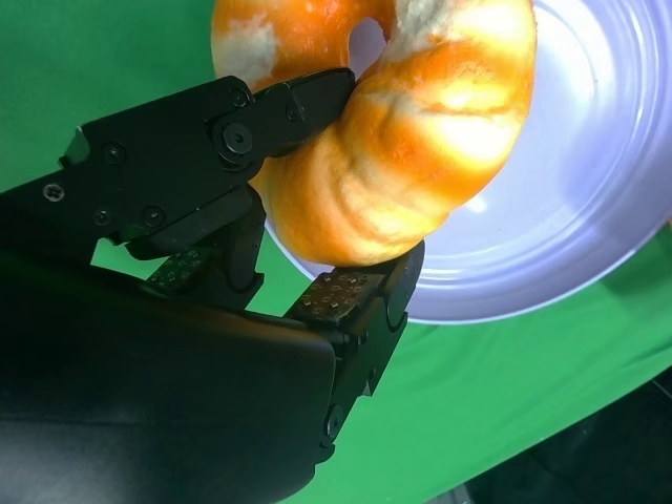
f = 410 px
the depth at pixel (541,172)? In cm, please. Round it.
22
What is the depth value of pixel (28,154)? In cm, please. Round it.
17
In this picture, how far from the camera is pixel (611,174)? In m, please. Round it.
0.20
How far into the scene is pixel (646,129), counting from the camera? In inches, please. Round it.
8
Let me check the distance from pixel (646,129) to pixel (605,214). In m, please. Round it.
0.04
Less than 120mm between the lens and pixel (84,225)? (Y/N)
Y.
